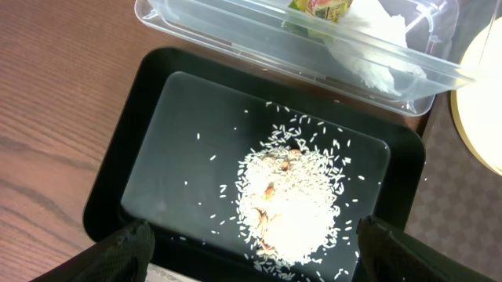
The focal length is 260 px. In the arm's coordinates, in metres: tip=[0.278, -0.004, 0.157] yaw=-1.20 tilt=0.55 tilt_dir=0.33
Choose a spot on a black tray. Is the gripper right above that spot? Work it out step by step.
Black tray: at (205, 83)
Spot straight below the gripper: (247, 190)
Offset right in the image ≈ -0.045 m
Offset up in the image ≈ 0.111 m
Image right, in the arm's axes = (cos(yaw), sin(yaw)) = (cos(-1.20), sin(-1.20)) = (0.362, -0.932)
Image up, in the arm's axes = (-sin(yaw), cos(yaw)) = (0.932, 0.362)
Move = offset right · image right + offset up · image up = -0.045 · (0.362, -0.932) + 0.111 · (0.932, 0.362) = (0.087, 0.082) m
New position = tip + move = (0.278, -0.004) + (0.087, 0.082) = (0.365, 0.078) m
Length of the move = √(0.087² + 0.082²) = 0.120 m
Lined up (within 0.02 m)? 0.120 ≥ 0.02, so no
